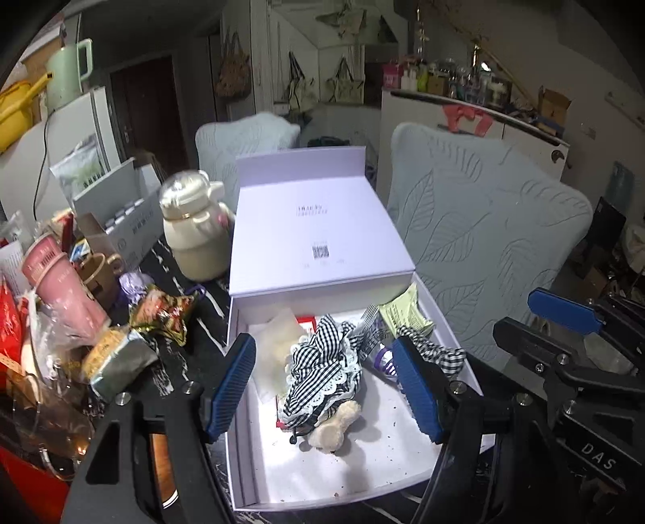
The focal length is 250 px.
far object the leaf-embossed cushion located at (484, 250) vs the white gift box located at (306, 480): the leaf-embossed cushion
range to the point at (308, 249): 0.304m
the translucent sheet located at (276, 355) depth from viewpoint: 0.265m
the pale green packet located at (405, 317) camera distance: 0.276m
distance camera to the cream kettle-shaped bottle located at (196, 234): 0.299m
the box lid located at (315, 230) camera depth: 0.326m
